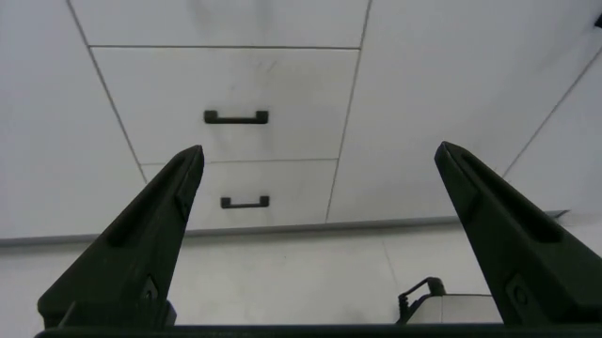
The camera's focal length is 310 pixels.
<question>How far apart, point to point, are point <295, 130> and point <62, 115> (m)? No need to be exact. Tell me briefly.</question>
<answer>Straight line: 0.36 m.</answer>
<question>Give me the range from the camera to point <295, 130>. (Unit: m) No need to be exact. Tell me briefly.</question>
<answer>0.52 m, roughly.</answer>
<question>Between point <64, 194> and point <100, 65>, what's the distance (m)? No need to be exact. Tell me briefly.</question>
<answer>Looks like 0.29 m.</answer>
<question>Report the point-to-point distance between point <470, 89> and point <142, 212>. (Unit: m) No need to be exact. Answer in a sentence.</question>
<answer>It's about 0.54 m.</answer>
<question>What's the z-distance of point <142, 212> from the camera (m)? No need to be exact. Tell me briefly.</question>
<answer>About 0.09 m from the camera.</answer>
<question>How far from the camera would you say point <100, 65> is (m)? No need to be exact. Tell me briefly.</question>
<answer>About 0.42 m from the camera.</answer>
